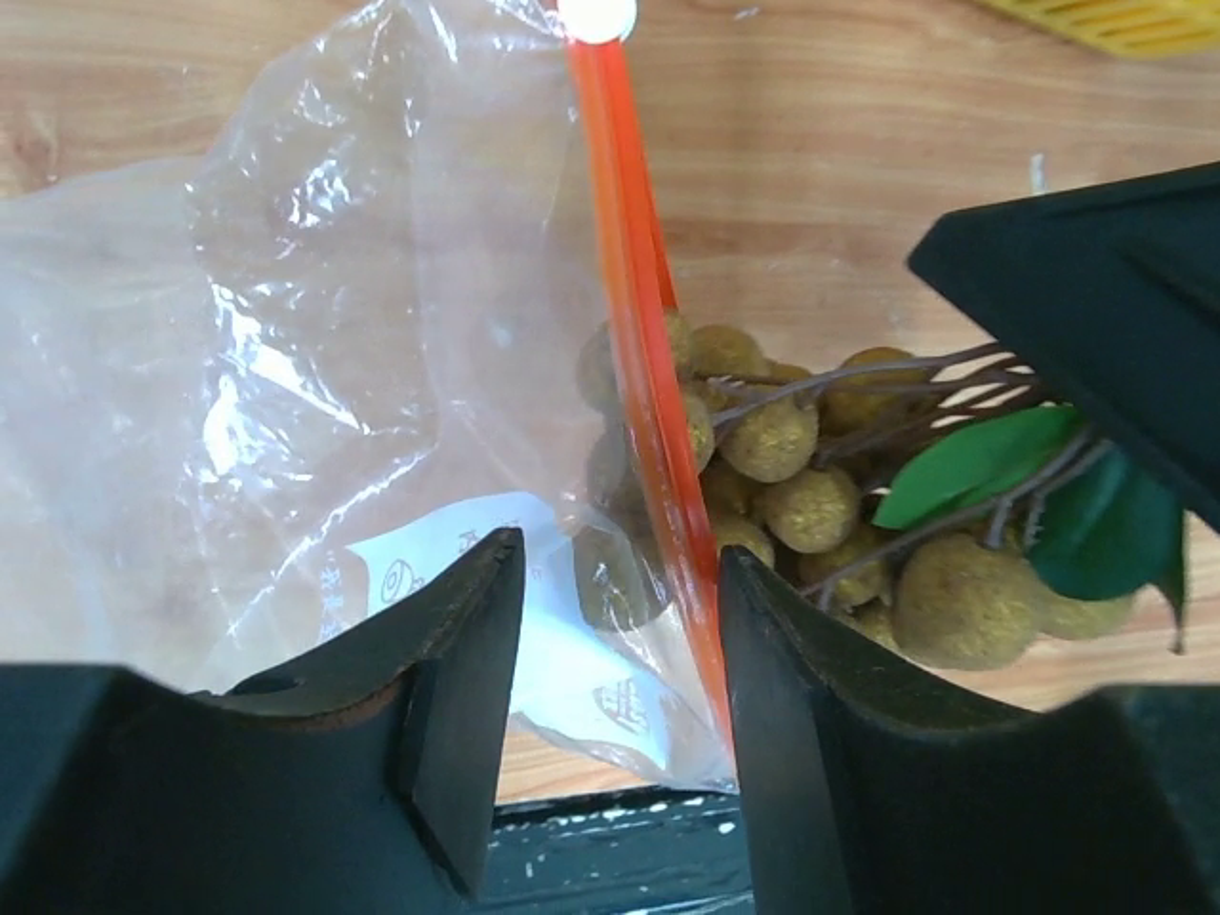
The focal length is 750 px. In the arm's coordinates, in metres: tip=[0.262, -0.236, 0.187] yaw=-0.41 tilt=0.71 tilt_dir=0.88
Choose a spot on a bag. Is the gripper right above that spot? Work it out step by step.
Bag: pixel (294, 344)
Spot straight below the gripper: (531, 429)
Gap right in the image ~ -0.091 m
Gap up in the image ~ 0.034 m
Image right, in the arm's axes = (cos(yaw), sin(yaw)) = (cos(-0.41), sin(-0.41)) = (0.917, -0.399)
Image up, in the arm's axes = (-sin(yaw), cos(yaw)) = (0.399, 0.917)
Move = gap right * image right + gap up * image up = -0.091 * (0.917, -0.399) + 0.034 * (0.399, 0.917) = (-0.070, 0.067) m
Target = tip + move = (0.262, -0.236) + (-0.070, 0.067) = (0.192, -0.169) m
Distance to move = sqrt((-0.070)**2 + 0.067**2) = 0.097 m
Lined up (within 0.02 m)? 0.097 >= 0.02, so no
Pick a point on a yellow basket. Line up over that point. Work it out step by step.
Yellow basket: pixel (1188, 33)
Spot straight below the gripper: (531, 429)
Gap right in the image ~ 0.246 m
Gap up in the image ~ 0.158 m
Image right, in the arm's axes = (cos(yaw), sin(yaw)) = (cos(-0.41), sin(-0.41)) = (0.917, -0.399)
Image up, in the arm's axes = (-sin(yaw), cos(yaw)) = (0.399, 0.917)
Move = gap right * image right + gap up * image up = 0.246 * (0.917, -0.399) + 0.158 * (0.399, 0.917) = (0.289, 0.047) m
Target = tip + move = (0.262, -0.236) + (0.289, 0.047) = (0.551, -0.189) m
Distance to move = sqrt(0.289**2 + 0.047**2) = 0.293 m
Lined up to begin with (within 0.02 m)? 0.293 >= 0.02, so no
